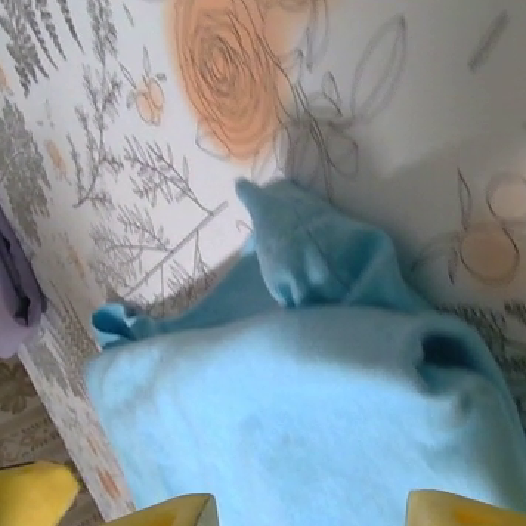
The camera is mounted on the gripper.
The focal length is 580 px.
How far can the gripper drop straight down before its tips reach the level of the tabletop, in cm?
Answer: 4.2
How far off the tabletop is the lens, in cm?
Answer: 7.8
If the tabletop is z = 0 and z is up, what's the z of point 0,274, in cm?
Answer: 1.9
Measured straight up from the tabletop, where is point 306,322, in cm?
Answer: 1.5
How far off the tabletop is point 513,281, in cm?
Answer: 0.0
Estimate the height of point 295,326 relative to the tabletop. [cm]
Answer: 1.6
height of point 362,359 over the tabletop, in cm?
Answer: 1.6
